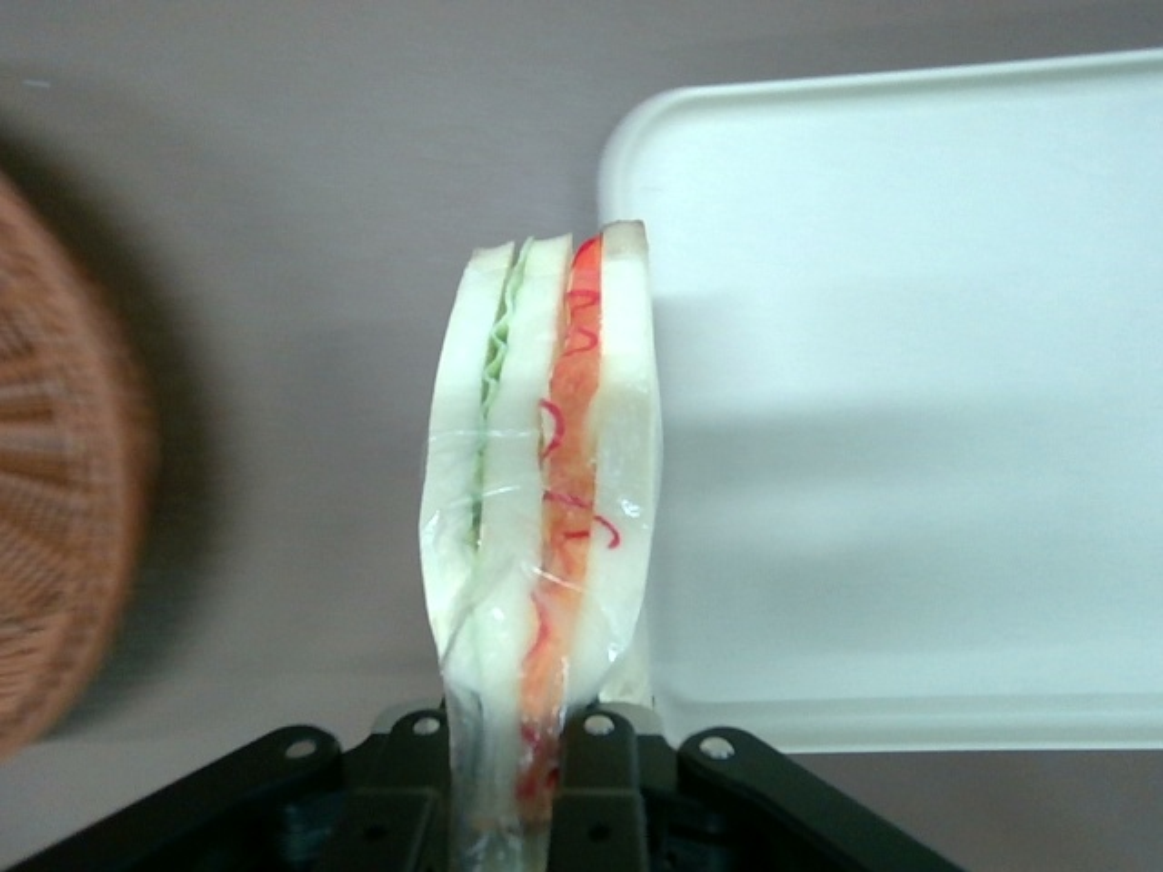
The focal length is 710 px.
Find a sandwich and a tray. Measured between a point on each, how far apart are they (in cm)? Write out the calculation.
Sandwich: pixel (542, 527), depth ≈ 13.9 cm
Tray: pixel (909, 420), depth ≈ 27.4 cm
Gap in the image plane ≈ 13.7 cm
Depth gap = 27.4 − 13.9 = 13.5 cm
Straight-line distance = √(gap in the image plane² + depth gap²) = √(13.7² + 13.5²) = 19.2 cm
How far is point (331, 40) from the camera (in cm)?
26.5
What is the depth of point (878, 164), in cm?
25.7
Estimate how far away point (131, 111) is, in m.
0.274
